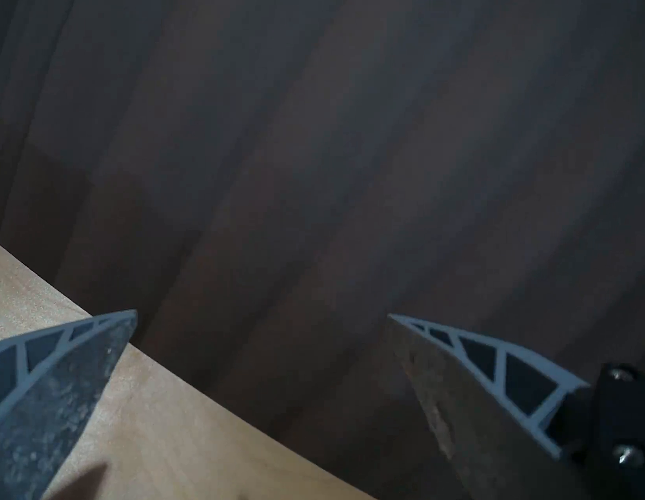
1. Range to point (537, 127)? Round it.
64 cm
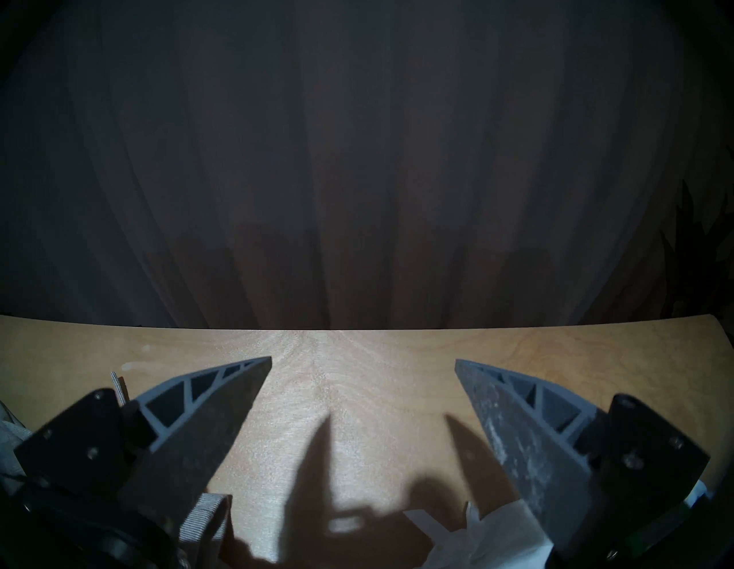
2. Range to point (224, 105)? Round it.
56 cm
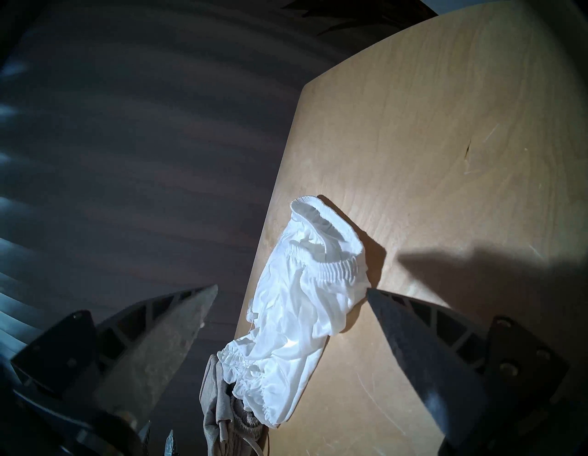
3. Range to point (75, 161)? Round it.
76 cm
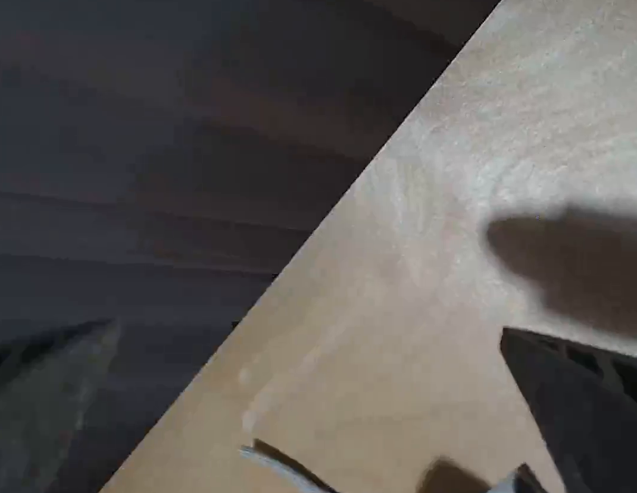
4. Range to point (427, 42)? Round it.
98 cm
